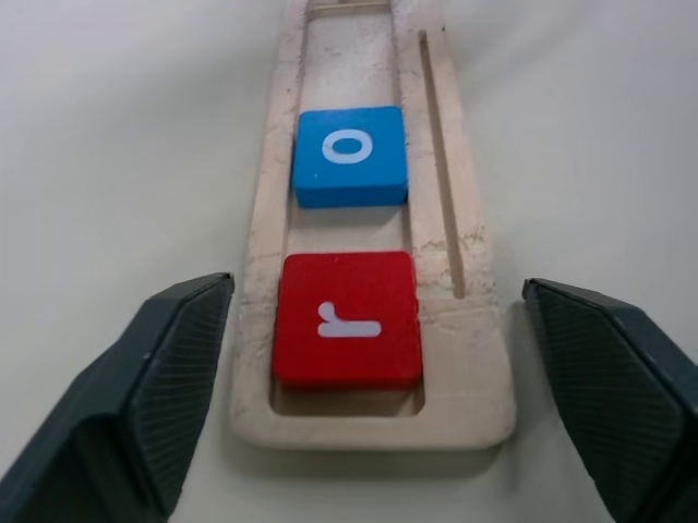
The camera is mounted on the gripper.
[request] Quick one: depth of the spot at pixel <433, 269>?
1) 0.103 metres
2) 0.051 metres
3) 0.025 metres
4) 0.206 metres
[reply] 1
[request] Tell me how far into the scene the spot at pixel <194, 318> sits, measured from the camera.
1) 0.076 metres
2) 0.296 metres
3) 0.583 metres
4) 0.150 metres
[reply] 1
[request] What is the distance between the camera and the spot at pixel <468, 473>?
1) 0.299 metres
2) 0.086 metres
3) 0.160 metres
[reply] 2
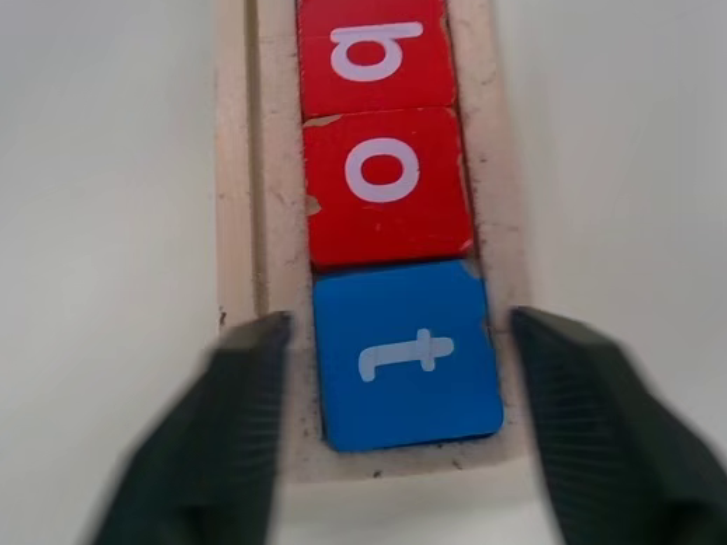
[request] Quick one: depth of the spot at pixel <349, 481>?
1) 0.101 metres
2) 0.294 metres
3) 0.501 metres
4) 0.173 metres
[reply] 1
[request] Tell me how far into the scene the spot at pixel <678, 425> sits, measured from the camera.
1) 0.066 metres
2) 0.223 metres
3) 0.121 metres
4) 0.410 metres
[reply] 1
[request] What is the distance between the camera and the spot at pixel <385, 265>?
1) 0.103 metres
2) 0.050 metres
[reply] 1
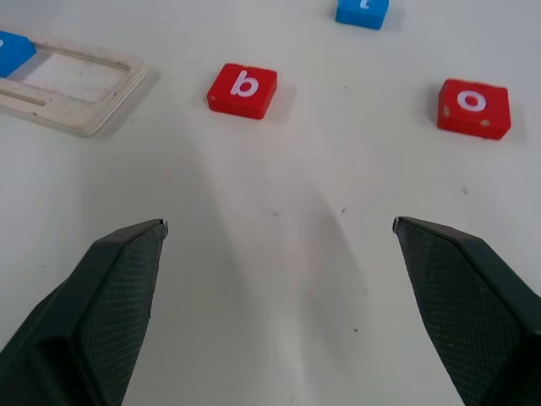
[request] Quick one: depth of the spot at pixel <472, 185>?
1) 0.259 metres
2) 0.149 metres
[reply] 2
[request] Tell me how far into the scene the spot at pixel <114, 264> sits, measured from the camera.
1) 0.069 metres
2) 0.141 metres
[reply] 1
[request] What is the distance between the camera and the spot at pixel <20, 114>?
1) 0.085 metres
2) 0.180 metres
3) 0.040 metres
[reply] 2
